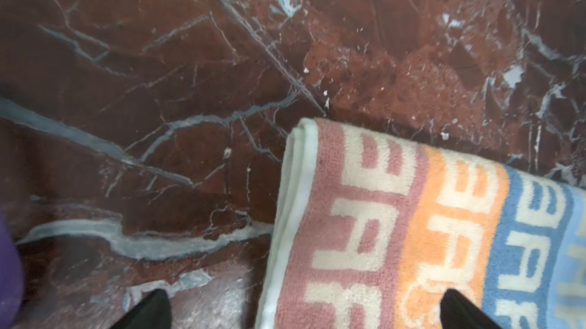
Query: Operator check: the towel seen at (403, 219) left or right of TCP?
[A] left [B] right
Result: [B] right
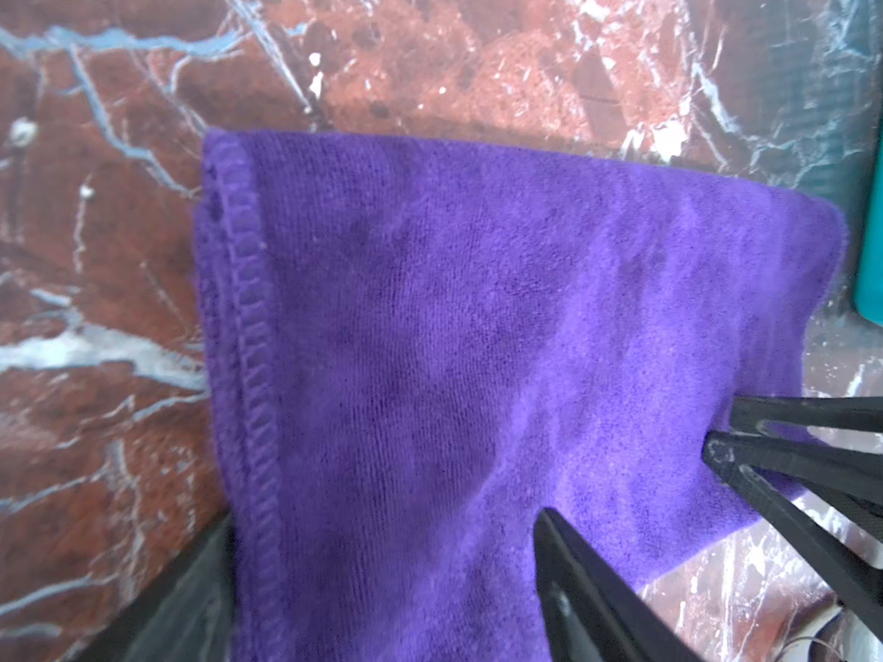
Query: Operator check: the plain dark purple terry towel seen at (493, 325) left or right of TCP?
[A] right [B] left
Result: [A] right
